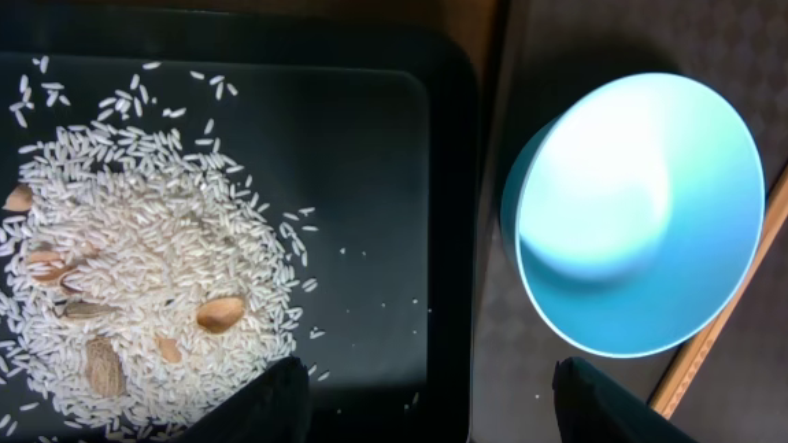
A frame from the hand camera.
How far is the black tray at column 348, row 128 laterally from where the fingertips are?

About 3.5 centimeters left, I think.

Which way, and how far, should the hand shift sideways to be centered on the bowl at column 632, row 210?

10.7 centimeters right to line up with the bowl.

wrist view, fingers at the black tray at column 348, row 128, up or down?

Nudge it up.

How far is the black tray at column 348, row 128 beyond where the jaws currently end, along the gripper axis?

Looks like 12.3 centimeters.

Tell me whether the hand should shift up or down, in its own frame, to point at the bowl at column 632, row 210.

Shift down.

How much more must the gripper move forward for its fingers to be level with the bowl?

Estimated 14.2 centimeters.

